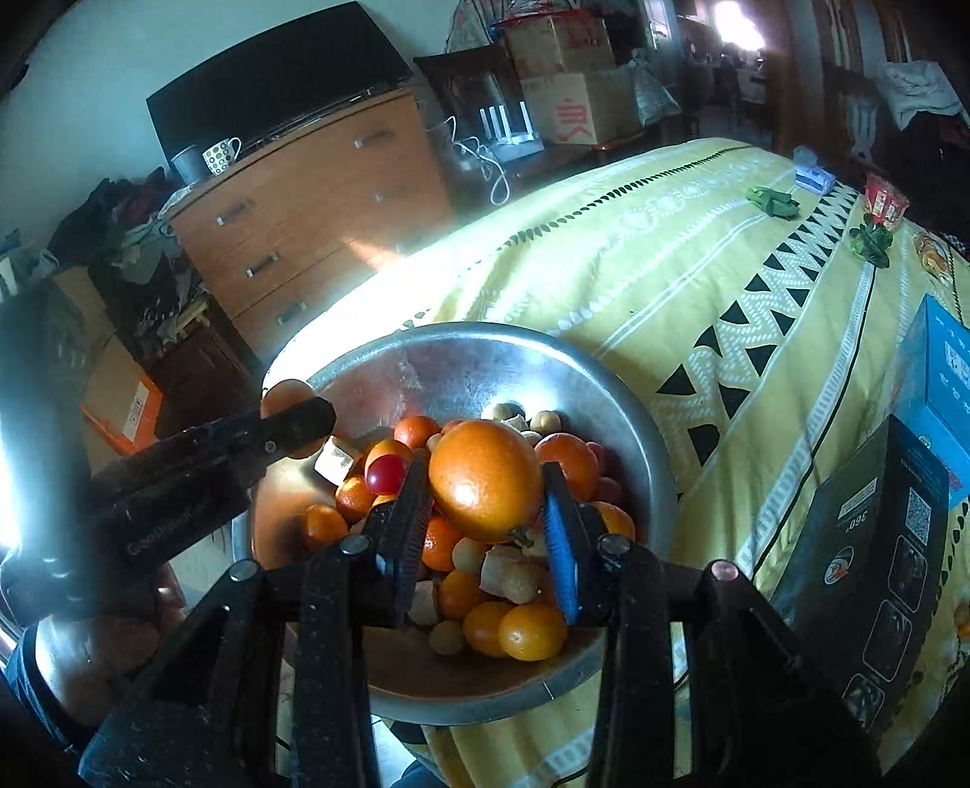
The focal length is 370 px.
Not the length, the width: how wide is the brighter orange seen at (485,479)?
around 3.2 cm

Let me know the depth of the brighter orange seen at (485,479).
around 9.8 cm

